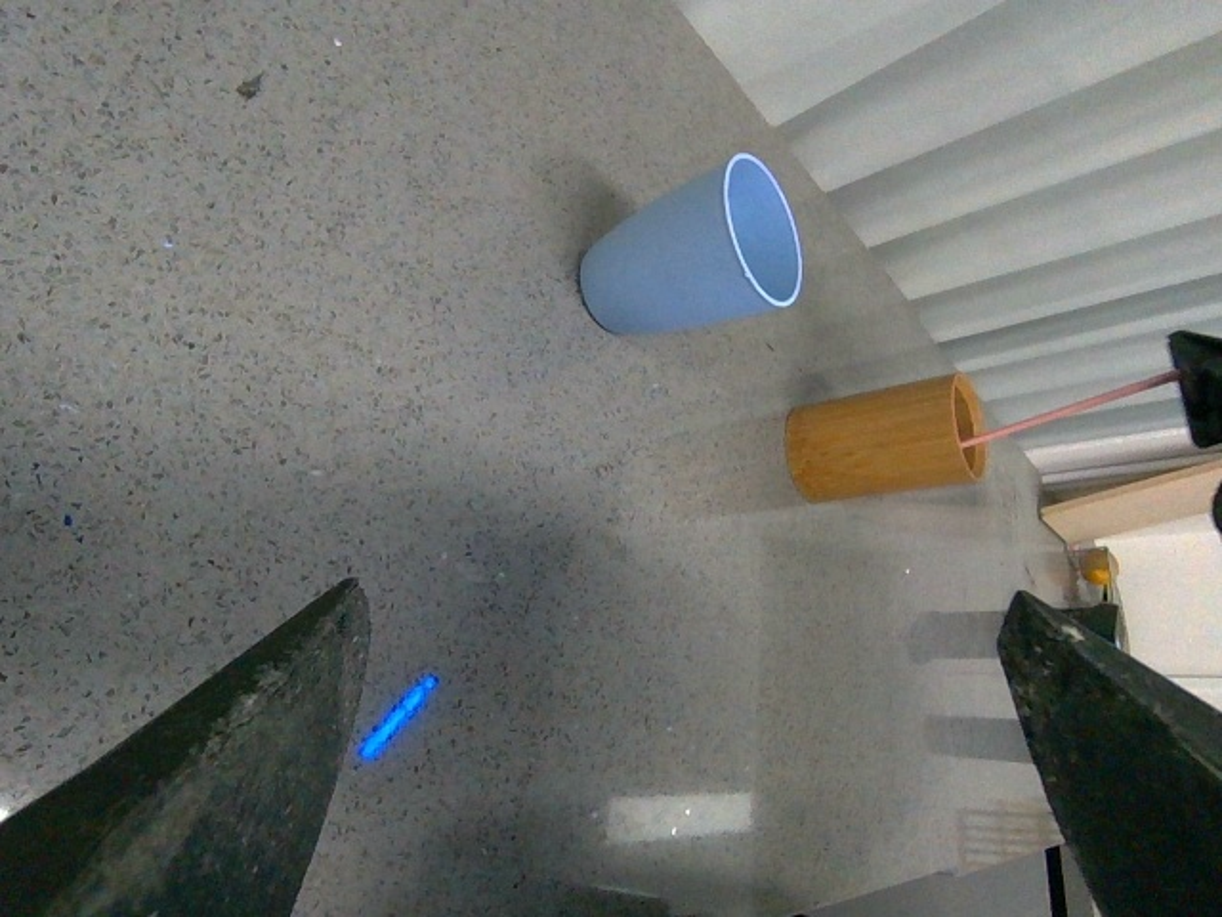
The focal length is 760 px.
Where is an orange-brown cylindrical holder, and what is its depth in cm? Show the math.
Location: (888, 440)
Opposite edges: (788, 451), (983, 425)
Size in the image = sqrt((983 - 788)^2 + (451 - 425)^2) = 197 px
Physical size: about 14.2 cm
Distance from the camera = focal length * physical size / size in the image = 760 * 14.2 / 197 = 54.8 cm
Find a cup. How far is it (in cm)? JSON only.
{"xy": [711, 256], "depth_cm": 35.9}
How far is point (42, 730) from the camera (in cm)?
20.5
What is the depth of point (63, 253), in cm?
22.8
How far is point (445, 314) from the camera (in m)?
0.343
